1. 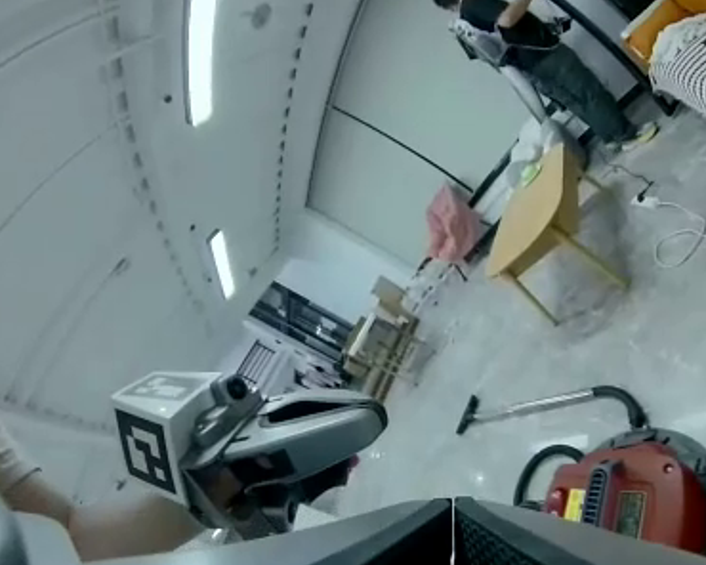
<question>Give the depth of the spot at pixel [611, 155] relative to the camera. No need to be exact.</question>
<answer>1.5 metres</answer>
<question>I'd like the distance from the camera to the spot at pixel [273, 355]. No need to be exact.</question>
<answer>9.2 metres</answer>
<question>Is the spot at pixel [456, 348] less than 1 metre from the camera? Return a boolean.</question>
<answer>False</answer>
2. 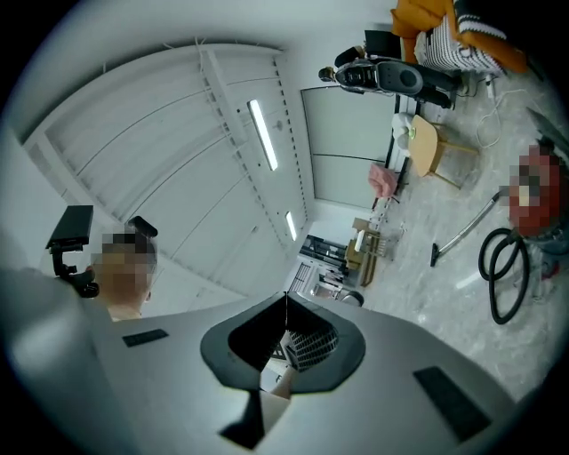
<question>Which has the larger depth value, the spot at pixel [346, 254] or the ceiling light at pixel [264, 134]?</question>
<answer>The spot at pixel [346, 254]</answer>
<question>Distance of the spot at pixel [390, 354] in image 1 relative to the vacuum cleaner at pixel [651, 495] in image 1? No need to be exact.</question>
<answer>4.7 metres</answer>
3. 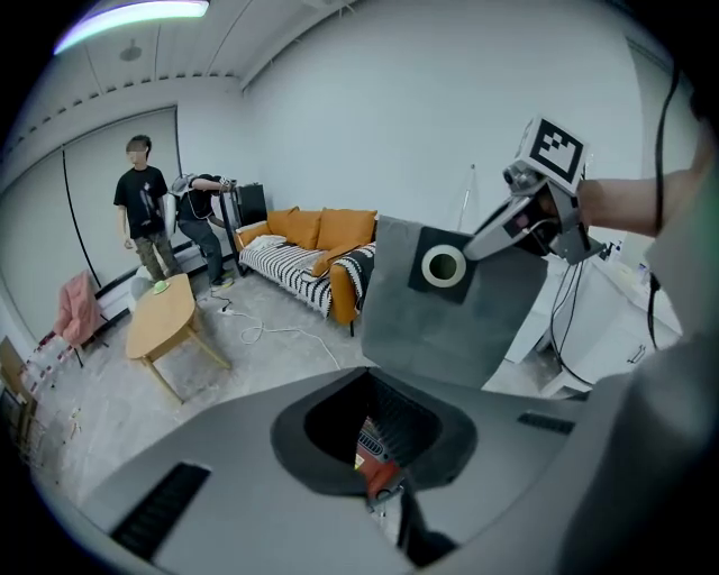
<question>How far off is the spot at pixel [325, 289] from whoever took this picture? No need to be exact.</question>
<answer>1.0 metres</answer>
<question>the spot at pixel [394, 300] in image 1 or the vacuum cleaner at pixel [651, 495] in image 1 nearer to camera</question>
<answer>The vacuum cleaner at pixel [651, 495] in image 1</answer>
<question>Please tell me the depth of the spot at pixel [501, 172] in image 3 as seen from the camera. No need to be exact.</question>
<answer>0.7 metres</answer>
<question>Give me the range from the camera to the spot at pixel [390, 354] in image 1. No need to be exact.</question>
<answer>4.8 metres</answer>
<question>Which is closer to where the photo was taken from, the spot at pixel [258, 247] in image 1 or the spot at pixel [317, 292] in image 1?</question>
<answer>The spot at pixel [258, 247] in image 1</answer>
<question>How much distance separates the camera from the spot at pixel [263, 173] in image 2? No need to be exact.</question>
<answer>2.7 metres</answer>
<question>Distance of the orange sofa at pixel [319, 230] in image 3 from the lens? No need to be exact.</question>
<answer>1.4 metres</answer>
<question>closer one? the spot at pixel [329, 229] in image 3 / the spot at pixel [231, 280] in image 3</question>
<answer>The spot at pixel [329, 229] in image 3</answer>
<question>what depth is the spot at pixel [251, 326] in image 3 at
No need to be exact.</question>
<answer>1.2 metres</answer>
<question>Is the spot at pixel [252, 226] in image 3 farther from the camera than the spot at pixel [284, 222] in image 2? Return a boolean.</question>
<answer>False</answer>
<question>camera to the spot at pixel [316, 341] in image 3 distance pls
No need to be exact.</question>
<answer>1.1 metres</answer>
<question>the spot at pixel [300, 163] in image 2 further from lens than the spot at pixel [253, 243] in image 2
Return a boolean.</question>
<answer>True</answer>
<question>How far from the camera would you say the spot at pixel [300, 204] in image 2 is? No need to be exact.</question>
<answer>4.9 metres</answer>
